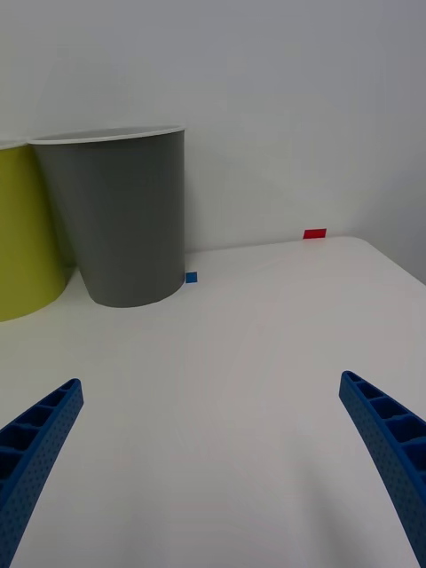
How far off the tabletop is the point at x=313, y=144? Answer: About 0.177 m
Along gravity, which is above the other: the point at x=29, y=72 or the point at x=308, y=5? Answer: The point at x=308, y=5
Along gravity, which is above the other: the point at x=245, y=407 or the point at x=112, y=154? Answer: The point at x=112, y=154
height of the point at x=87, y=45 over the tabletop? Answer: About 0.341 m
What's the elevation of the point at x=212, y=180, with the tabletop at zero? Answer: About 0.131 m
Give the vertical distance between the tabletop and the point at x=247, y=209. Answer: About 0.073 m
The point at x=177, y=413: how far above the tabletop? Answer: About 0.000 m
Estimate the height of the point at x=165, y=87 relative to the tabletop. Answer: About 0.280 m
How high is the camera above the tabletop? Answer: About 0.255 m
